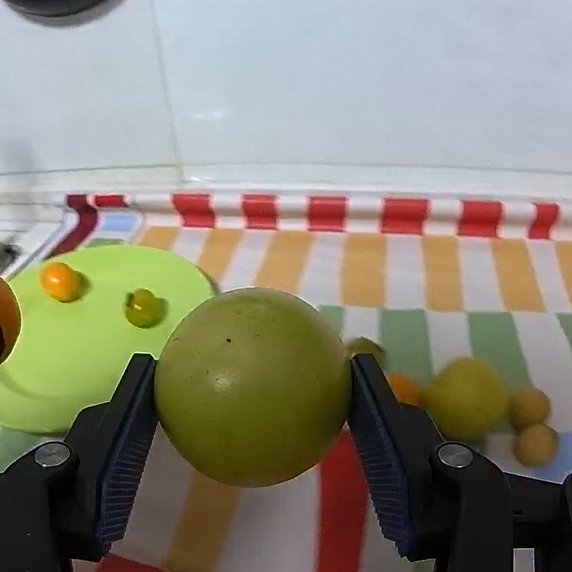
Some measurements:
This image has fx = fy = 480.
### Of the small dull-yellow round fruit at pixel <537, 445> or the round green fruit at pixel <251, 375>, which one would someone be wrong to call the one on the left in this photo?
the small dull-yellow round fruit

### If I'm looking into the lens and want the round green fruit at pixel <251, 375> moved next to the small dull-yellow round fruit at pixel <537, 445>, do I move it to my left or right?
left

